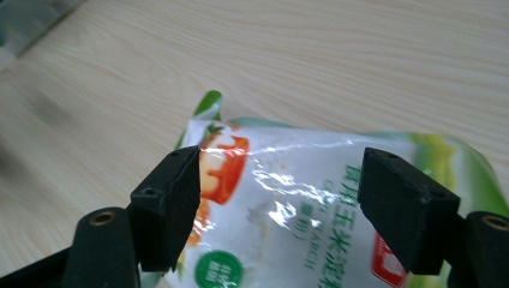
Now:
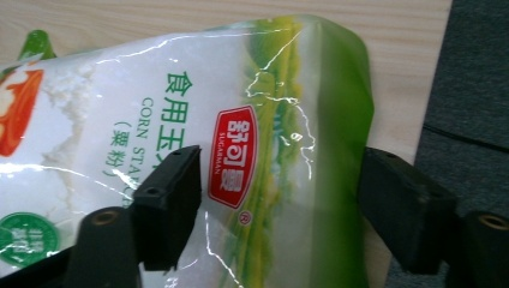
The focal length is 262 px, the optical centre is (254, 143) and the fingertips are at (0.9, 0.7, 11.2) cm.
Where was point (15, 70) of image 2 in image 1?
[219, 131]
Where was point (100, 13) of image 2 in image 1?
[243, 74]
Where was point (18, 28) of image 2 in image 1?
[169, 70]
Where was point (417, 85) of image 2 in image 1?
out of view
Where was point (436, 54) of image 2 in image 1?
out of view
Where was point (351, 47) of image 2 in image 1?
[490, 175]
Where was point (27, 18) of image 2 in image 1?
[176, 63]
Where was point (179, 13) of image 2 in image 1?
[318, 93]
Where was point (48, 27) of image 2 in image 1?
[195, 74]
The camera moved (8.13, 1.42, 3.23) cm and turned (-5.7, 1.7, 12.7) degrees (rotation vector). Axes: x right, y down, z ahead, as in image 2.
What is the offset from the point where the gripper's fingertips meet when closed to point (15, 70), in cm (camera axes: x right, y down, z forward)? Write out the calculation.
Match in image 1: (219, 131)
Lens distortion: small
Corrected for the turn = (219, 131) rotated by (5.7, -1.7, -12.7) degrees = (206, 114)
Parallax in x = 206 - 15 = 191 px
Pixels from centre = 206 - 254 = -48 px
Depth = (focal length · move right - pixels from centre · move ahead) / parallax = (262 · 8.13 - (-48) · 3.23) / 191 = (2130.06 - (-155.04)) / 191 = 2285.1 / 191 = 12.0 cm
Right of the camera ≈ -11.1 cm
Down from the camera ≈ -3.4 cm
From the fingertips = (right, down, depth) - fingertips = (-11.1, -3.4, 12.0) - (0.9, 0.7, 11.2) = (-12.0, -4.1, 0.8) cm
Between the fingers? no
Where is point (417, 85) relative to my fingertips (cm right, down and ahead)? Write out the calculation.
Match in image 1: out of view, so can't triangulate
Depth by eye ≈ 12.5 cm
Right of the camera = (x - centre x) · depth / focal length = (417 - 254) · 12.5 / 262 = 7.8 cm
Down from the camera = (y - centre y) · depth / focal length = (85 - 143) · 12.5 / 262 = -2.8 cm
From the fingertips = (right, down, depth) - fingertips = (7.8, -2.8, 12.5) - (0.9, 0.7, 11.2) = (6.9, -3.5, 1.3) cm
Between the fingers? no
